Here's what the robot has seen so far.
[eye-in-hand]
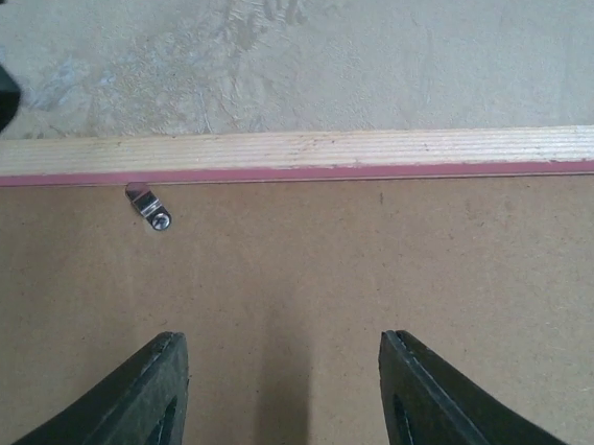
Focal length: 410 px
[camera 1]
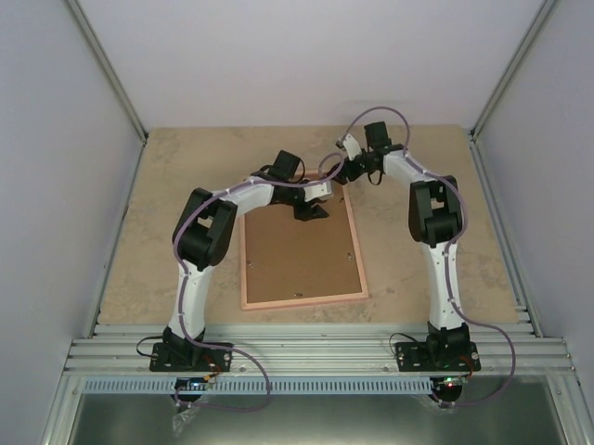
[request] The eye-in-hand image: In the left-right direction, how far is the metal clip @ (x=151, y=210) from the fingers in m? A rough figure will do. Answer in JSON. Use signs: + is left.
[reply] {"left_m": 0.05}
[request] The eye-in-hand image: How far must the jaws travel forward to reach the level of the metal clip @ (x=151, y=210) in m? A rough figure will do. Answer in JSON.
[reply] {"answer_m": 0.07}
